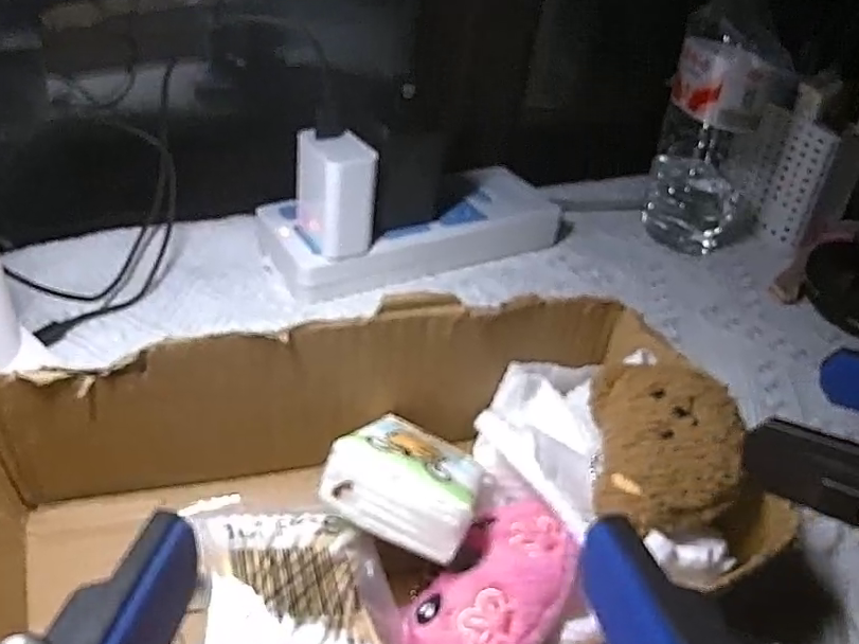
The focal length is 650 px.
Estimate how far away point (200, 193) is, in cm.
38.8
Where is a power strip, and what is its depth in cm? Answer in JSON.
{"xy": [411, 237], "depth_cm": 36.9}
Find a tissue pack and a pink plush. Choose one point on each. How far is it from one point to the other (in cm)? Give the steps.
Tissue pack: pixel (406, 486), depth ≈ 19.4 cm
Pink plush: pixel (496, 597), depth ≈ 18.6 cm
Offset across the image ≈ 4.4 cm
Depth offset = 19.4 − 18.6 = 0.8 cm
Total distance = √(offset across the image² + depth offset²) = √(4.4² + 0.8²) = 4.5 cm
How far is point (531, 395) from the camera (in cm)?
26.3
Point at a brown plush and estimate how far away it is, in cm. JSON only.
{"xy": [670, 444], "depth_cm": 19.9}
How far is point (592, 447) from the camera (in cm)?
22.6
